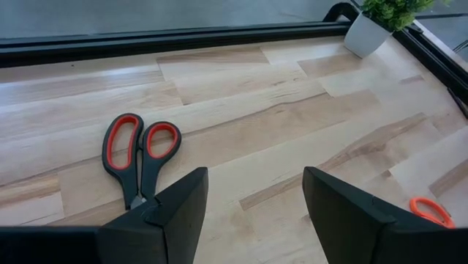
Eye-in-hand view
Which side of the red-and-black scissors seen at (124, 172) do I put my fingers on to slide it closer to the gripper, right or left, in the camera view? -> Left.
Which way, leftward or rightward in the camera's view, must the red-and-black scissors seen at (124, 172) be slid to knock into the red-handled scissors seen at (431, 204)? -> Rightward.
